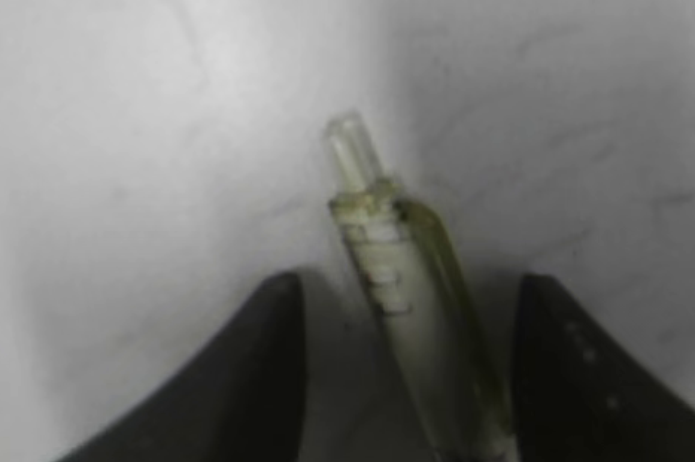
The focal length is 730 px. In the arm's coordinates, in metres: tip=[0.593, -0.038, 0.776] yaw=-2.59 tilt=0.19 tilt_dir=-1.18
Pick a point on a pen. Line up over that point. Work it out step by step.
Pen: pixel (415, 315)
Going straight down, the gripper lands at: (406, 325)
Error right in the image ≈ 0.001 m
Error up in the image ≈ 0.004 m
Image right, in the arm's axes = (cos(yaw), sin(yaw)) = (cos(-2.59), sin(-2.59)) = (-0.852, -0.524)
Image up, in the arm's axes = (-sin(yaw), cos(yaw)) = (0.524, -0.852)
Move = error right · image right + error up · image up = 0.001 · (-0.852, -0.524) + 0.004 · (0.524, -0.852) = (0.001, -0.004) m
Goal = tip + move = (0.593, -0.038) + (0.001, -0.004) = (0.594, -0.042) m
Distance to move = √(0.001² + (-0.004)²) = 0.004 m
Already lined up (within 0.02 m)? 0.004 < 0.02, so yes
